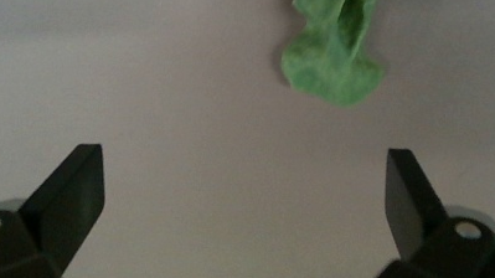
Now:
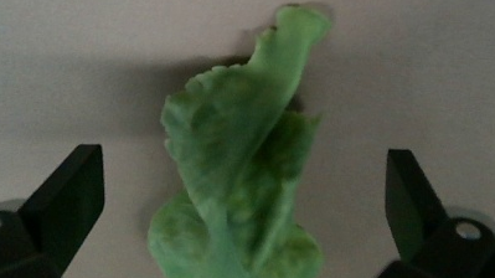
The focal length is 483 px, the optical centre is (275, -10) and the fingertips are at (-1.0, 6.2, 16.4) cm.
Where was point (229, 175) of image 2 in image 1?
[335, 8]
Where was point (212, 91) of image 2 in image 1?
out of view
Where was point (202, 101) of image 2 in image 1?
out of view
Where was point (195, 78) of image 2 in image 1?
out of view
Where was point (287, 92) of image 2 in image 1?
out of view
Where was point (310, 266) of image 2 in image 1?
[376, 73]
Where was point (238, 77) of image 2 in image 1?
out of view
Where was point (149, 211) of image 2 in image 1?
[280, 50]
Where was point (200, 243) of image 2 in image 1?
[320, 49]
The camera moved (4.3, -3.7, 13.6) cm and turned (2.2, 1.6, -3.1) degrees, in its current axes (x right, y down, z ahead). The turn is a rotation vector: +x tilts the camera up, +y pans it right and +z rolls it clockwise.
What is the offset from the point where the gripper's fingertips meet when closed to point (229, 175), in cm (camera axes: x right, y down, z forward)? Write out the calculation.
Same point in image 1: (335, 8)
Lens distortion: small
With the camera's turn undone = (335, 8) rotated by (-2.2, -1.6, 3.1) degrees = (320, 29)
Disparity in y = 29 - 175 = -146 px
Pixels from centre = 29 - (-10) = 39 px
Depth = (focal length * move down - pixels from centre * move ahead) / disparity = (483 * (-3.7) - 39 * 13.6) / (-146) = (-1787.1 - 530.4) / (-146) = -2317.5 / (-146) = 15.9 cm
Right of the camera = (x - centre x) * depth / focal length = (229 - 275) * 15.9 / 483 = -1.5 cm
Down from the camera = (y - centre y) * depth / focal length = (175 - (-10)) * 15.9 / 483 = 6.1 cm
Offset = (right, down, depth) - fingertips = (-1.5, 6.1, 15.9) - (-1.0, 6.2, 16.4) = (-0.5, -0.1, -0.5) cm
Between the fingers? yes
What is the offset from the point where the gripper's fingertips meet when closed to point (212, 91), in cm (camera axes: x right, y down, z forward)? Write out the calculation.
Same point in image 1: out of view, so can't triangulate
Depth ≈ 16.5 cm
Right of the camera = (x - centre x) * depth / focal length = (212 - 275) * 16.5 / 483 = -2.2 cm
Down from the camera = (y - centre y) * depth / focal length = (91 - (-10)) * 16.5 / 483 = 3.5 cm
Offset = (right, down, depth) - fingertips = (-2.2, 3.5, 16.5) - (-1.0, 6.2, 16.4) = (-1.2, -2.7, 0.1) cm
Between the fingers? no
